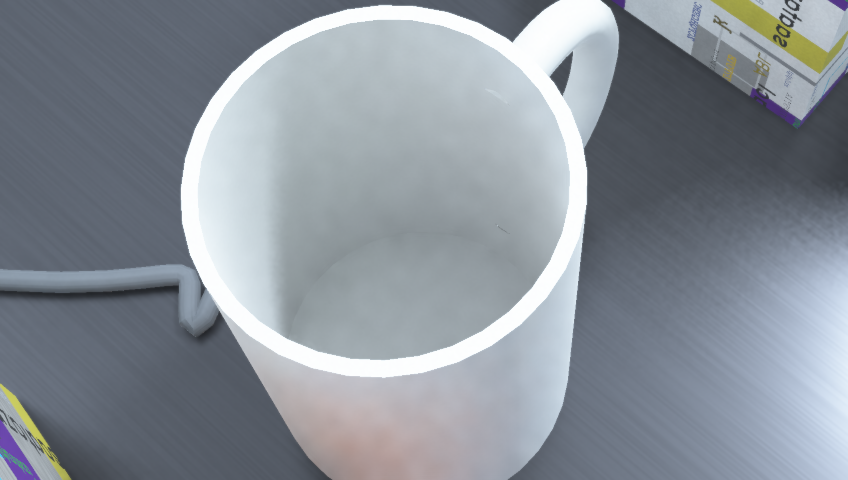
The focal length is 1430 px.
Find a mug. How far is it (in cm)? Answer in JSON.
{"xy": [404, 231], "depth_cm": 36.3}
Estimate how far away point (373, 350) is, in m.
0.353
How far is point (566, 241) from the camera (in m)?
0.249
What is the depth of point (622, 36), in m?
0.387
